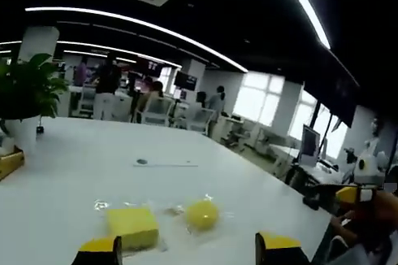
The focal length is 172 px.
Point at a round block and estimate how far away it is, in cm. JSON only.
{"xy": [202, 214], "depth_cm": 37.2}
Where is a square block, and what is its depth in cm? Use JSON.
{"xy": [132, 228], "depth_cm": 27.2}
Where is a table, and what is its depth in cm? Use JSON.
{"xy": [47, 198], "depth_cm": 28.8}
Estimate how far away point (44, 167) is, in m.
0.379
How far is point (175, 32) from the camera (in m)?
3.494
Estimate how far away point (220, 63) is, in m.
6.066
